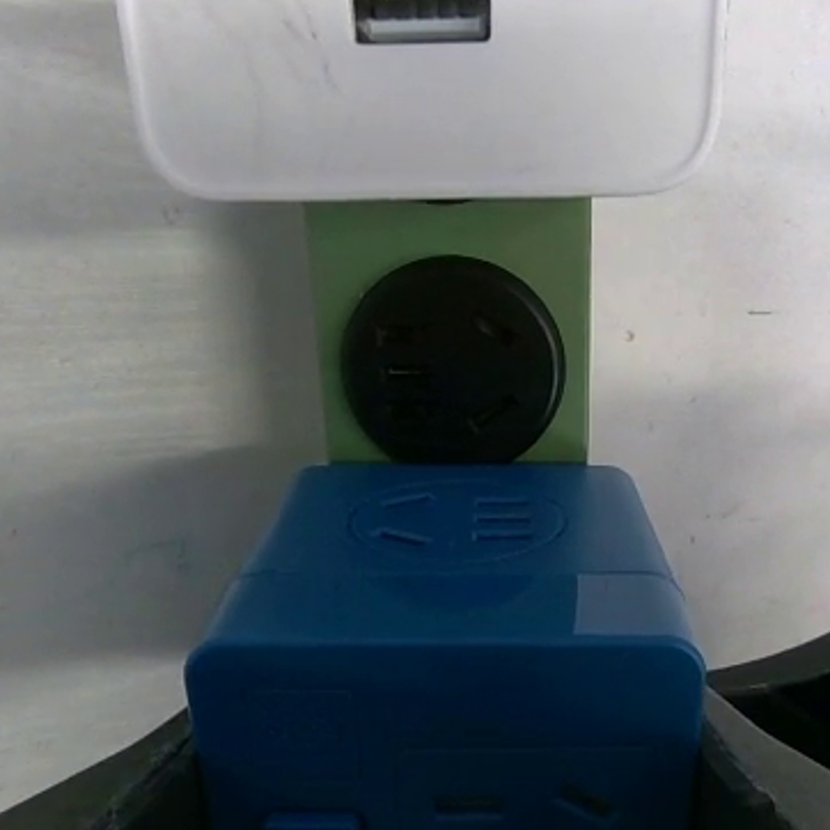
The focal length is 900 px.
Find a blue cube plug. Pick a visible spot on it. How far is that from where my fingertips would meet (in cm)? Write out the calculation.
Where the fingertips would meet: pixel (465, 673), depth ~ 14.8 cm
Blue cube plug: pixel (445, 677), depth ~ 9.8 cm
Forward = object depth - fingertip depth = 9.8 - 14.8 = -5.0 cm
Right of the fingertips ~ 0.1 cm
Down from the fingertips ~ -0.8 cm
Distance = sqrt(forward**2 + right**2 + down**2) = sqrt((-5.0)**2 + 0.1**2 + (-0.8)**2) = 5.1 cm
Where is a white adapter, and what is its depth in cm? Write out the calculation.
Position in the image: (287, 83)
Opposite edges: (131, 84), (721, 84)
Apparent span = 721 - 131 = 590 px
Real span ~ 6.7 cm
Depth = focal length * real span / apparent span = 900 * 6.7 / 590 = 10.2 cm
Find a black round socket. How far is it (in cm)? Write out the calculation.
Position in the image: (450, 345)
Opposite edges: (342, 359), (562, 359)
Apparent span = 562 - 342 = 220 px
Real span ~ 3.5 cm
Depth = focal length * real span / apparent span = 900 * 3.5 / 220 = 14.3 cm
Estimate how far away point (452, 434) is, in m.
0.148
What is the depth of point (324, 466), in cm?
14.4
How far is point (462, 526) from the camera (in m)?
0.124
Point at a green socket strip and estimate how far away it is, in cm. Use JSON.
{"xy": [358, 241], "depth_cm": 13.8}
